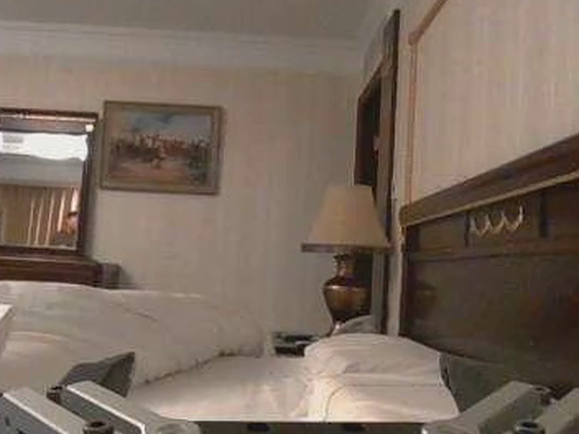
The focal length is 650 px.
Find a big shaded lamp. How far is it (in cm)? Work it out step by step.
Location: (344, 229)
Opposite edges: (327, 190), (366, 307)
Apparent size = sqrt((366 - 327)**2 + (307 - 190)**2) = 123 px
Actual size ~ 54.5 cm
Distance = focal length * actual size / apparent size = 650 * 54.5 / 123 = 288.0 cm
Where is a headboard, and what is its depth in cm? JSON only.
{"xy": [571, 267], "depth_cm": 118.1}
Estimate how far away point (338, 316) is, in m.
2.863
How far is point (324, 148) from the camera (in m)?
4.136
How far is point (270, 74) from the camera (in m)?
4.170
